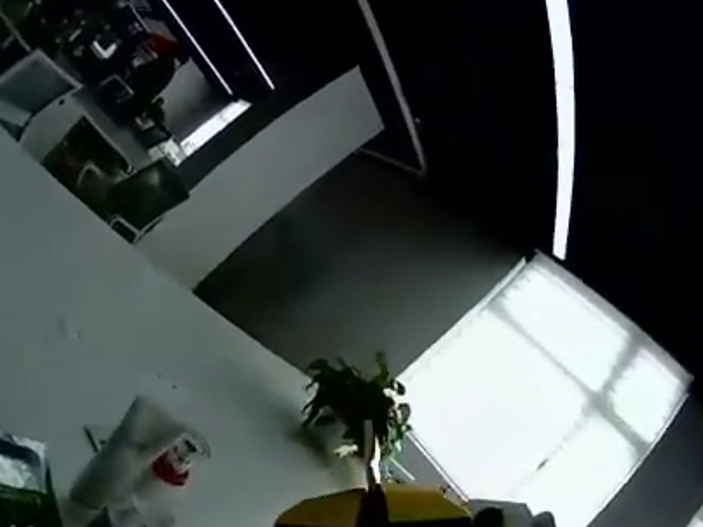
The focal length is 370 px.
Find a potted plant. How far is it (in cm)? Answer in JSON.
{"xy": [349, 395], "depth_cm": 113.3}
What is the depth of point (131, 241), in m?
1.684
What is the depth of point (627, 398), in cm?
210.6
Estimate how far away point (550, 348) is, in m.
2.509
